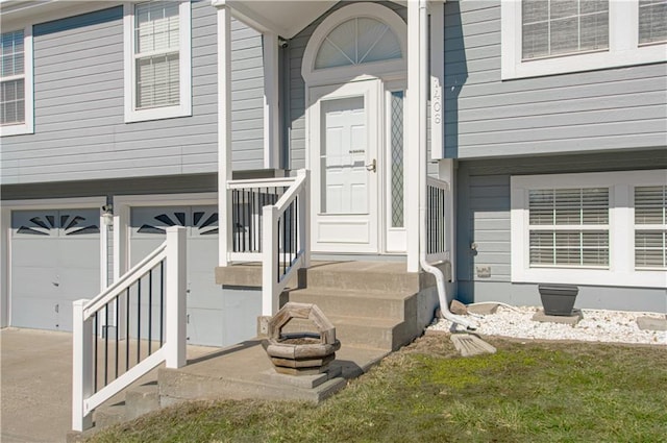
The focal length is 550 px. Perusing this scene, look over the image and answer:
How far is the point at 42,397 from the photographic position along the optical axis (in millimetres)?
5496

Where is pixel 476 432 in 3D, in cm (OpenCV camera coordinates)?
(74, 109, 284)

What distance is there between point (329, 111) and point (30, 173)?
16.7ft

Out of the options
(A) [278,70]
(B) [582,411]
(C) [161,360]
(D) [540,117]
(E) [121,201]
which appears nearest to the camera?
(B) [582,411]

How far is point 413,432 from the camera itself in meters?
2.88

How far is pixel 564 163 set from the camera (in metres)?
5.76

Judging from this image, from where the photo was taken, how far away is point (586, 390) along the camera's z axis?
11.3 feet

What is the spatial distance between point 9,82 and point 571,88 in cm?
824

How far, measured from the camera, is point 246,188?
18.9 ft

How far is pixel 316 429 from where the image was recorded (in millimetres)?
2947

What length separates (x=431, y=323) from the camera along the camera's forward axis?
17.2 ft

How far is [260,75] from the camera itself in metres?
6.81

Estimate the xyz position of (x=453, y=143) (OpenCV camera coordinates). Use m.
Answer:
(1.29, -0.84, 5.85)

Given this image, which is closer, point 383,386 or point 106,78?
point 383,386

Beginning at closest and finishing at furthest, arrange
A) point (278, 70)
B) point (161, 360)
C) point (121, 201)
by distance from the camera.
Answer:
point (161, 360) < point (278, 70) < point (121, 201)

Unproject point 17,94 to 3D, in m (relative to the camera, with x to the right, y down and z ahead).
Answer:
(-5.01, -2.01, 8.66)

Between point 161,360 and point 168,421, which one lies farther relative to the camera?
point 161,360

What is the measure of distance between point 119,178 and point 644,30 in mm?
6807

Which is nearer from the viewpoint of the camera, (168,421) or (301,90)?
(168,421)

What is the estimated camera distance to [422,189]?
16.7ft

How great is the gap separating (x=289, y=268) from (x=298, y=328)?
2.30ft

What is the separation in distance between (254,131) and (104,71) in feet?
9.00

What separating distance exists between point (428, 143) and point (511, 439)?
379cm
